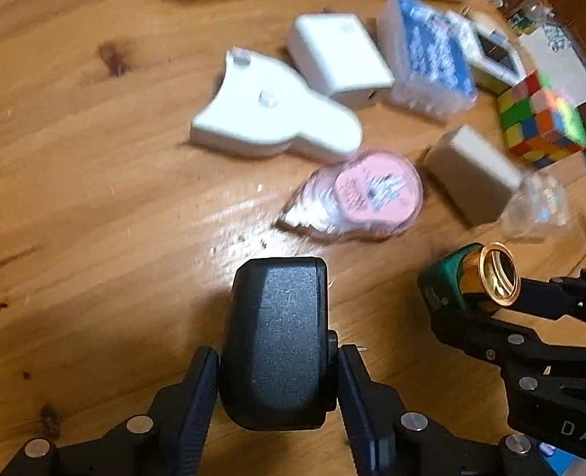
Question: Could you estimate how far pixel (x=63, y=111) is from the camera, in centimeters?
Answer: 16.4 centimeters

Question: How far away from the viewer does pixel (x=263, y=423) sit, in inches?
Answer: 3.9 inches

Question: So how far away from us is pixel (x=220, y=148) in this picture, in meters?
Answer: 0.186 meters

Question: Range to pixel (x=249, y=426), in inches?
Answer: 4.0 inches

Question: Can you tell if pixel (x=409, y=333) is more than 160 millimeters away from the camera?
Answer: yep

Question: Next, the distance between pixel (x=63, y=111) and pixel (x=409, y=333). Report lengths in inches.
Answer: 9.5 inches

